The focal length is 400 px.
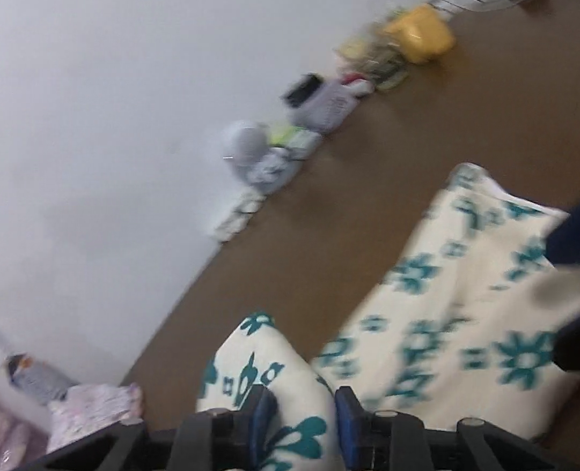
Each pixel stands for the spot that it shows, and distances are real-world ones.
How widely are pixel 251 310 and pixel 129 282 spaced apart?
32.7 centimetres

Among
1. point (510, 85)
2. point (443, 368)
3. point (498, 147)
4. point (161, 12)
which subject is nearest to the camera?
point (443, 368)

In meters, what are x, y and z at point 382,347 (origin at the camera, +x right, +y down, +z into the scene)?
(0.052, 0.063, 0.215)

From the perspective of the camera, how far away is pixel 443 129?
0.387 metres

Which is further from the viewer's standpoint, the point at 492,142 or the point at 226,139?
the point at 226,139

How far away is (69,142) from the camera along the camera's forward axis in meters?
0.595

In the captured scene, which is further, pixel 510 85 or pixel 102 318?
pixel 102 318

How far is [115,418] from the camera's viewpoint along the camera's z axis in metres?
0.422

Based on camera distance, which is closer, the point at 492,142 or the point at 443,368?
the point at 443,368

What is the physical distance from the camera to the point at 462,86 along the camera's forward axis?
1.407ft

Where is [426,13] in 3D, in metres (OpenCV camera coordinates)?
(0.217, -0.379, 0.563)

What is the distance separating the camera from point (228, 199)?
712 millimetres

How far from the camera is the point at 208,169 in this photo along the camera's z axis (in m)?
0.695

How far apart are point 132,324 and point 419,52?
0.669 m

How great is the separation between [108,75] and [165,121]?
0.141 metres

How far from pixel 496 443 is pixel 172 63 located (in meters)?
0.733

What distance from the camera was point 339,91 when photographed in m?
0.702

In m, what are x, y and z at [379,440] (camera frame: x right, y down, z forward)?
(0.025, 0.056, 0.097)

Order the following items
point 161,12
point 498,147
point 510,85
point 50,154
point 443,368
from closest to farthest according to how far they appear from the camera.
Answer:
1. point 443,368
2. point 498,147
3. point 510,85
4. point 50,154
5. point 161,12

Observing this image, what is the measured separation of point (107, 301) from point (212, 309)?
0.798 ft

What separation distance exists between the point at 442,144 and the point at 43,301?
63.8 cm

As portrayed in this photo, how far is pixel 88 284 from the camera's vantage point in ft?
2.023

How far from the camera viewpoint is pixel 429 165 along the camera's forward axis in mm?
357
